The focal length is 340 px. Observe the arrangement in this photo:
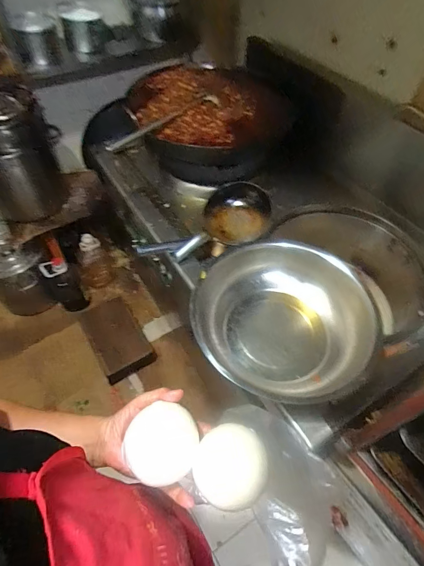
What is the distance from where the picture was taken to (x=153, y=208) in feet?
3.99

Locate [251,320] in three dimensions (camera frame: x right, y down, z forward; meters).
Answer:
(0.103, 0.099, 0.878)

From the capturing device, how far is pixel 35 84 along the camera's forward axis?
121.7cm

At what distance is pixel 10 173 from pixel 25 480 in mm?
1382

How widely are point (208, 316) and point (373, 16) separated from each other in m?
1.21

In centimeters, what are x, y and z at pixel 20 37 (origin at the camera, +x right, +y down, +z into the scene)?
(-65.3, -83.5, 114.7)

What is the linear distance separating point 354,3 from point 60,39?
1.03m

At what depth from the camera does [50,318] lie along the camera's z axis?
170.7 centimetres

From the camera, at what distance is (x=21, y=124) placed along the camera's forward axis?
114.9 centimetres

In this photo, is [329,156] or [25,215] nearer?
[329,156]

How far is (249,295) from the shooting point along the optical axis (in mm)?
927

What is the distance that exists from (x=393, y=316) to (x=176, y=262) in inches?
31.18

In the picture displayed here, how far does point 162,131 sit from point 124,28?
0.68 meters

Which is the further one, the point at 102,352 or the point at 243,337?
the point at 102,352

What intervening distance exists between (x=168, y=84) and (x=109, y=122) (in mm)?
361

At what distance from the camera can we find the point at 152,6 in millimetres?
1301

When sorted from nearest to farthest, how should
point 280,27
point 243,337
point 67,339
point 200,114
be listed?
1. point 243,337
2. point 200,114
3. point 280,27
4. point 67,339

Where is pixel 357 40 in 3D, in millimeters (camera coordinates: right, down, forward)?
(544, -903, 1255)

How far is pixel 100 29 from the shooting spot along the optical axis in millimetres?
1232

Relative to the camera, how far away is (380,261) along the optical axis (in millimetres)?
1164

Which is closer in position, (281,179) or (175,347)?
(281,179)

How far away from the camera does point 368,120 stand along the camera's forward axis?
3.462 ft

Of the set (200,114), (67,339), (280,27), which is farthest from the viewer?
(67,339)
